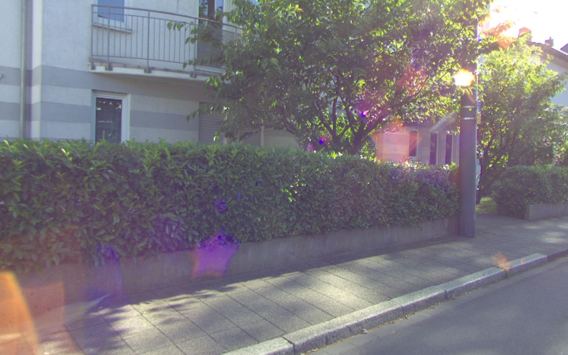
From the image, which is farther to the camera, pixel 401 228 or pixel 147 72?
pixel 147 72

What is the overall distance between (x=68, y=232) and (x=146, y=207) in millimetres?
705

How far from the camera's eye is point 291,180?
5413mm

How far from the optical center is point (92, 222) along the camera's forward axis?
3.97m

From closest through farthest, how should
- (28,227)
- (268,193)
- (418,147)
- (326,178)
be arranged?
1. (28,227)
2. (268,193)
3. (326,178)
4. (418,147)

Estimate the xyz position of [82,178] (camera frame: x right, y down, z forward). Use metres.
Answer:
(-1.75, 0.01, 3.87)

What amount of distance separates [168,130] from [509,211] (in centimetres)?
856

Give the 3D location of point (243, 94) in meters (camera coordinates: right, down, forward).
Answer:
(-0.80, -1.57, 8.81)

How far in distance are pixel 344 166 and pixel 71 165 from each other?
3.54 metres

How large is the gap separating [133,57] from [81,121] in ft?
5.11

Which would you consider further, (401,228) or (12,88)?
(12,88)

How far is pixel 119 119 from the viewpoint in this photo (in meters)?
8.81

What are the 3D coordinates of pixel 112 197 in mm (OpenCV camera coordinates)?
(-1580, 173, 4119)

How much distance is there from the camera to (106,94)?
835cm

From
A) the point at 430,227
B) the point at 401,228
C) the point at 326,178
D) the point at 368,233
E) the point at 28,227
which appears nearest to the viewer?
the point at 28,227

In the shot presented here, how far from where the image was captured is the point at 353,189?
6.33m

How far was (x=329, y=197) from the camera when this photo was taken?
5895 mm

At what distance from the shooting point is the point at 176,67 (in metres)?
8.42

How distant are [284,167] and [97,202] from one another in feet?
7.15

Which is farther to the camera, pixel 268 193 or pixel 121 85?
pixel 121 85

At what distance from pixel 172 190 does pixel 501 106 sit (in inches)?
418

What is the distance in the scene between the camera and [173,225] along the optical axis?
4.46 metres

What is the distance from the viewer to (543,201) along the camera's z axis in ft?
36.8
